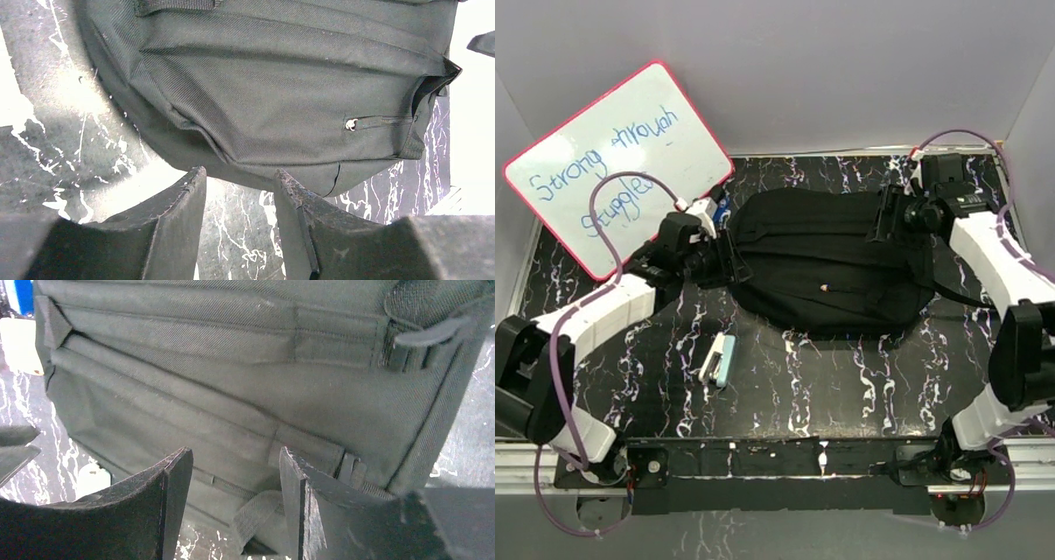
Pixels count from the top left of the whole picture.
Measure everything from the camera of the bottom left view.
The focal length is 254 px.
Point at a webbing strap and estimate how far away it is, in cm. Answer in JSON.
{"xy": [257, 514], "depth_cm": 22.5}
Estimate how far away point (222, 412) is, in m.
0.198
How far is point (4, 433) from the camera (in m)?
0.285
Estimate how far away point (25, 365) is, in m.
0.391
